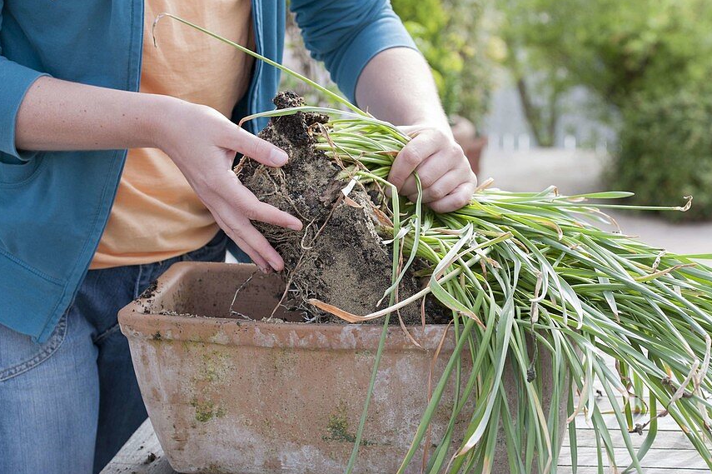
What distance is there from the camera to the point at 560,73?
24.2 ft

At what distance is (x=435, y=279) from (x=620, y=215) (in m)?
5.11

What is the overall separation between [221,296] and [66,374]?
298mm

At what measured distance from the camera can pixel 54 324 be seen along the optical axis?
4.00 feet

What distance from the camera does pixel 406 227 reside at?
3.34ft

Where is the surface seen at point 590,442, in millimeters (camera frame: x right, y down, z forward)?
(324, 284, 1130)

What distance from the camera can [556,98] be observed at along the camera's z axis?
7930mm

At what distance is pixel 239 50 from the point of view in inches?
51.8

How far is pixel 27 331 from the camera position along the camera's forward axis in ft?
3.95

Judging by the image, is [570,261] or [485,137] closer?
[570,261]

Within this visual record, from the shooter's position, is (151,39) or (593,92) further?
(593,92)

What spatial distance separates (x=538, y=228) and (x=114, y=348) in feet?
2.41

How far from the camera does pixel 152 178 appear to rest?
1307 millimetres

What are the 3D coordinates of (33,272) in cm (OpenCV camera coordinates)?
(-47, 5, 121)

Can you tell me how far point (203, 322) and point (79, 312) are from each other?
465 millimetres

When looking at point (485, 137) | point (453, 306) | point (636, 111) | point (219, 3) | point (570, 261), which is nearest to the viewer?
point (453, 306)

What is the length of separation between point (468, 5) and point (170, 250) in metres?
5.04

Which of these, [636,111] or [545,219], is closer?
[545,219]

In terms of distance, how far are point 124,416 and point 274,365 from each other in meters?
0.62

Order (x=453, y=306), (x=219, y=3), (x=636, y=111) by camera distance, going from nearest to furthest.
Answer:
(x=453, y=306) < (x=219, y=3) < (x=636, y=111)

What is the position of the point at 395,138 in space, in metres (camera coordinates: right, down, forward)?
(0.05, -0.13, 1.11)

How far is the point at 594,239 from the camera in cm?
105

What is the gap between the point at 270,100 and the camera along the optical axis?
1.41 m
